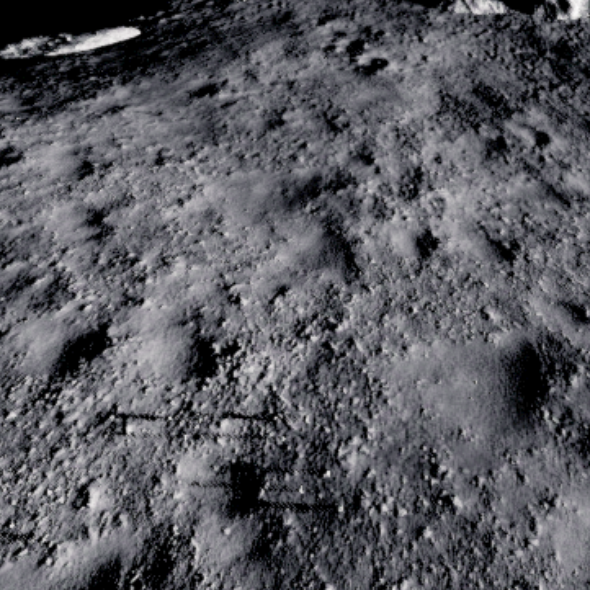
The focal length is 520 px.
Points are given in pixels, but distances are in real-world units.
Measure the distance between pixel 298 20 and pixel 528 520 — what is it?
14050 millimetres

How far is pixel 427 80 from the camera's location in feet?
38.3

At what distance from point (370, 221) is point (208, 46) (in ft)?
25.9

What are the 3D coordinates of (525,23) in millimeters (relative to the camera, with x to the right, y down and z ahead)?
(7255, -8502, 15573)

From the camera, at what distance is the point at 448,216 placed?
7.23 m

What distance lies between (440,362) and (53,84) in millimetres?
9102

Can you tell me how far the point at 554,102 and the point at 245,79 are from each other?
22.6 ft

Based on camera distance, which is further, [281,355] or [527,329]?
[527,329]

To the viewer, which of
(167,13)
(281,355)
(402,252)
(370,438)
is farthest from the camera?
(167,13)

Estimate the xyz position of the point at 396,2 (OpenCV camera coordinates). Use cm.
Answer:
(326, -925, 1619)

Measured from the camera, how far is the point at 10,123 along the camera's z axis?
864 centimetres

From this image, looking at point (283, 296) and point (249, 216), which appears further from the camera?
point (249, 216)

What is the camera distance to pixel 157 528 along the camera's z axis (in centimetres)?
377

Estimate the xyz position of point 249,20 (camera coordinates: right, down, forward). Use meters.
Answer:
(-1.14, -7.32, 14.11)

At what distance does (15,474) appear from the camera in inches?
158

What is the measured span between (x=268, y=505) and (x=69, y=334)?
2.50 meters

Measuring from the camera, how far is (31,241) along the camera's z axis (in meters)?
6.21

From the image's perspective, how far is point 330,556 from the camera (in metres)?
3.61

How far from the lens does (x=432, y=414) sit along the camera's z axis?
4.48 metres

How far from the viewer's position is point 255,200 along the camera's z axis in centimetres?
729

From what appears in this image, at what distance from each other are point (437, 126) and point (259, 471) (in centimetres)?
781

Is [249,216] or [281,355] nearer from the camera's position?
[281,355]

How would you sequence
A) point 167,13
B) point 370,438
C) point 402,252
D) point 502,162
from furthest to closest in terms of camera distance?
point 167,13
point 502,162
point 402,252
point 370,438
